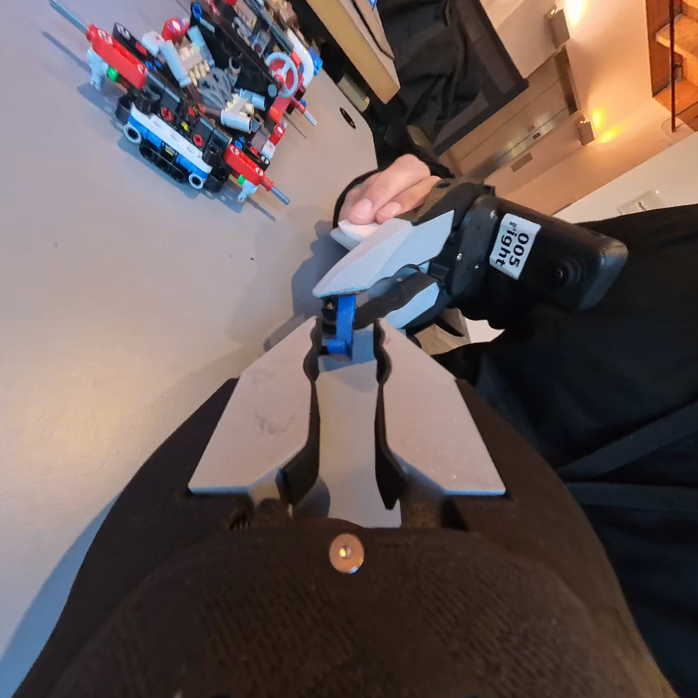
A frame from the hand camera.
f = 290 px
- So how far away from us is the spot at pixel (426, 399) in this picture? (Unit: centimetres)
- 8.6 centimetres
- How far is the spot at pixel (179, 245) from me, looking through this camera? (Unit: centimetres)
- 15.2 centimetres
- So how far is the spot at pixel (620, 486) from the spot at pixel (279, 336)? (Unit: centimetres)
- 25.9 centimetres
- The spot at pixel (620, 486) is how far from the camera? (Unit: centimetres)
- 20.8 centimetres
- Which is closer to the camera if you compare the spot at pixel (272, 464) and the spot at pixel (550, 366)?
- the spot at pixel (272, 464)
